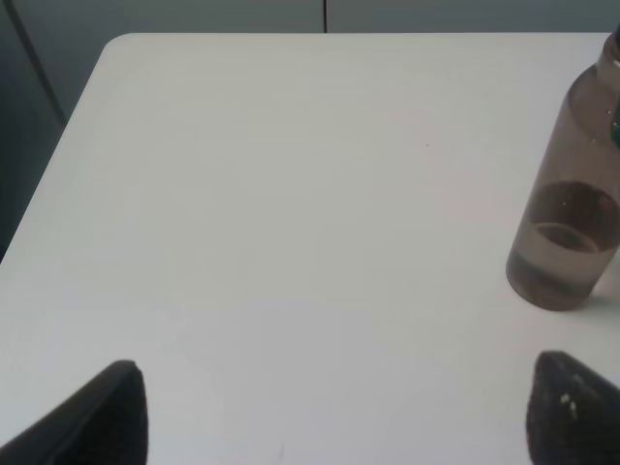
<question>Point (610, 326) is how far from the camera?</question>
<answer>41.4 cm.</answer>
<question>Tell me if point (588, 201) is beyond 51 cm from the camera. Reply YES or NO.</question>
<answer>NO.</answer>
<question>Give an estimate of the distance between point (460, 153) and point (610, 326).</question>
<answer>19.1 cm.</answer>
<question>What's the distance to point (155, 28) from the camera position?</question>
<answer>80.2 cm.</answer>
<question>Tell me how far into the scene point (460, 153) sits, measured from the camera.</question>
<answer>52.7 cm.</answer>
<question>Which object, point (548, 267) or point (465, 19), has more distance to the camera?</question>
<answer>Point (465, 19).</answer>
